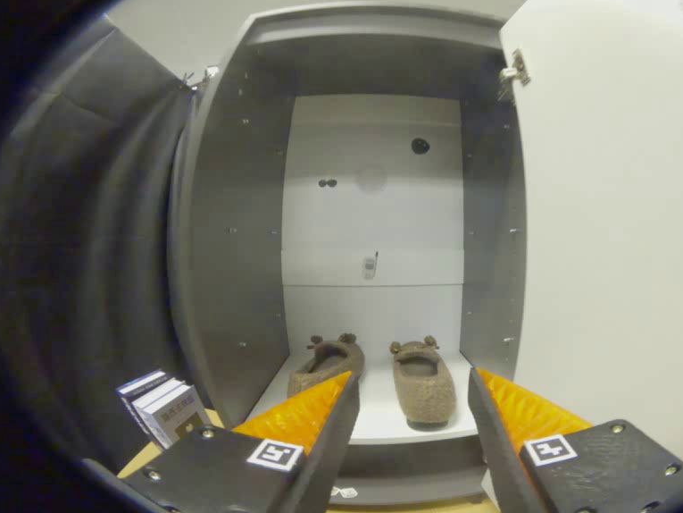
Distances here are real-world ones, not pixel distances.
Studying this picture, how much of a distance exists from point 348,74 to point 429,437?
0.617 meters

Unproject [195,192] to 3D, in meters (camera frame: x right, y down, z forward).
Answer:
(-0.143, -0.067, 0.249)

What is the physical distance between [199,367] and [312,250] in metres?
0.333

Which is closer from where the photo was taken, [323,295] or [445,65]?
[445,65]

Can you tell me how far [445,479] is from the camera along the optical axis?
0.329 m

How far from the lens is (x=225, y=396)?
0.908 feet

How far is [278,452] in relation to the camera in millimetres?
69

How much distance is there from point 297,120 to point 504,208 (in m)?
0.442

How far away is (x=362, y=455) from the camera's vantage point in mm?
431

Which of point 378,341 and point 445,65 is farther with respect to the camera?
point 378,341

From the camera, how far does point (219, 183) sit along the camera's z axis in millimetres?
295

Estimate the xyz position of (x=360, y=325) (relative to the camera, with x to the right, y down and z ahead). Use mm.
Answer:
(32, 150, 541)

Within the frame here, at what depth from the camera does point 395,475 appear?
1.185 ft

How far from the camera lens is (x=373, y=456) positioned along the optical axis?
0.426 metres

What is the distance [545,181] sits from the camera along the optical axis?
221 millimetres

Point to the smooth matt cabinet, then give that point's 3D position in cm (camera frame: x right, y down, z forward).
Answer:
(230,221), at (-13.5, -4.7, 33.4)

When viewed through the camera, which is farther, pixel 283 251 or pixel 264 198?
pixel 283 251

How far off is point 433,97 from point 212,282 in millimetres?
551
